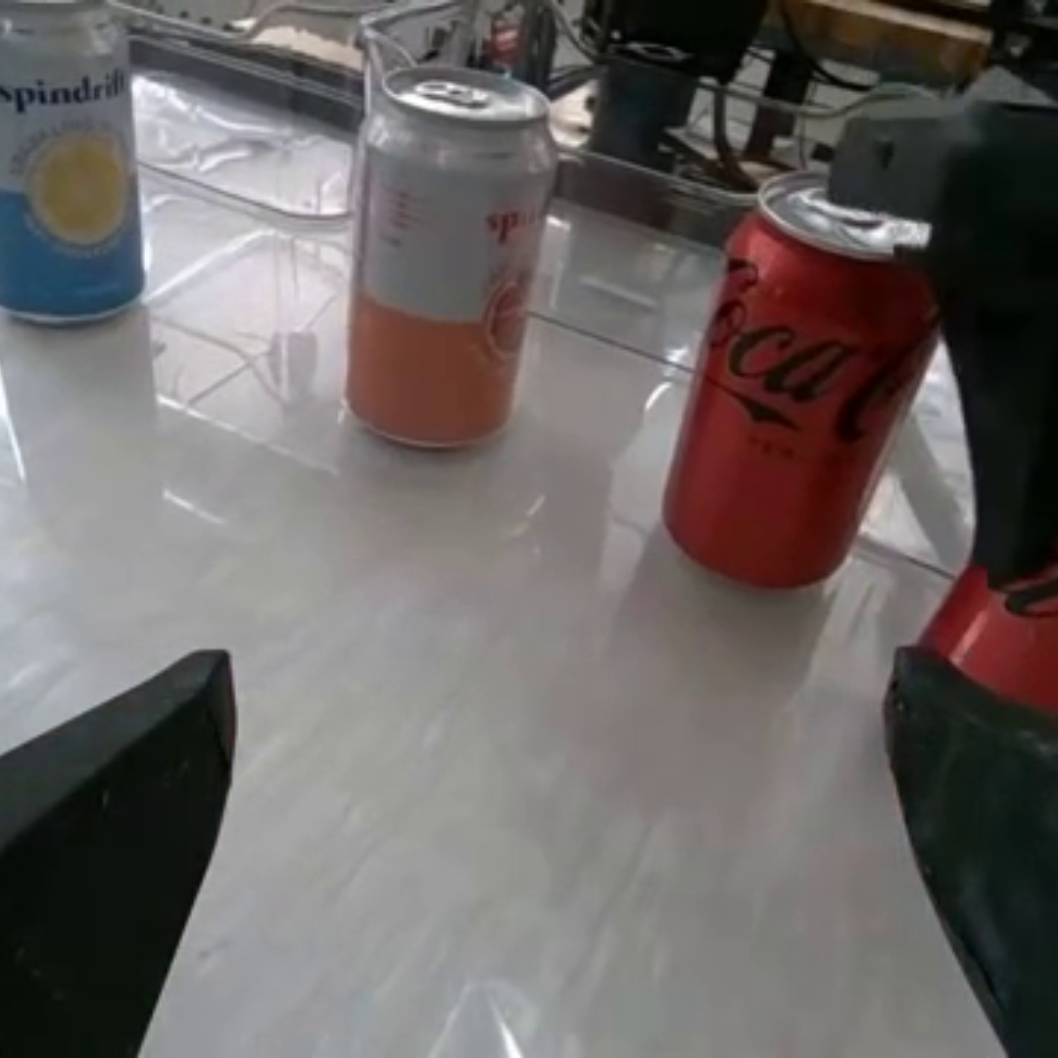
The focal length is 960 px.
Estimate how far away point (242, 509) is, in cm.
32.9
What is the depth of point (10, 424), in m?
0.348
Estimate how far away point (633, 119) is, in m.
0.563
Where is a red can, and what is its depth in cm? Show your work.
Position in the image: (794, 383)
Edges: (700, 355), (907, 412)
Apparent size = √((907 − 700)² + (412 − 355)²) = 215 px
True size ≈ 6.2 cm
Distance from the camera = focal length × true size / apparent size = 960 × 6.2 / 215 = 27.7 cm
